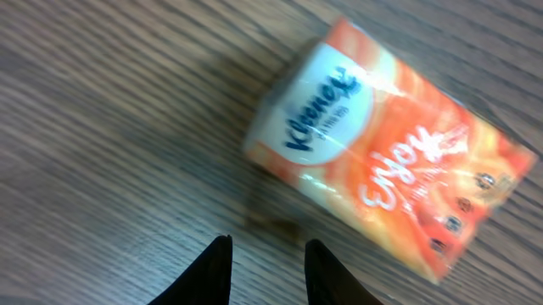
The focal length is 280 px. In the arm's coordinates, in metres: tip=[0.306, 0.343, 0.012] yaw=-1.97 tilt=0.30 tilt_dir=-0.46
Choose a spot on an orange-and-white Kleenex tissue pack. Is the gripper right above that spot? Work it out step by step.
Orange-and-white Kleenex tissue pack: pixel (362, 135)
Spot straight below the gripper: (268, 230)
Error right in the image ≈ 0.027 m
Error up in the image ≈ 0.041 m
Image right, in the arm's axes = (cos(yaw), sin(yaw)) = (cos(-1.97), sin(-1.97)) = (-0.389, -0.921)
Image up, in the arm's axes = (-sin(yaw), cos(yaw)) = (0.921, -0.389)
Move = error right × image right + error up × image up = 0.027 × (-0.389, -0.921) + 0.041 × (0.921, -0.389) = (0.027, -0.041) m
Goal = tip + move = (0.306, 0.343) + (0.027, -0.041) = (0.333, 0.302) m
Length of the move = √(0.027² + (-0.041)²) = 0.049 m
Lined up (within 0.02 m)? 0.049 ≥ 0.02, so no
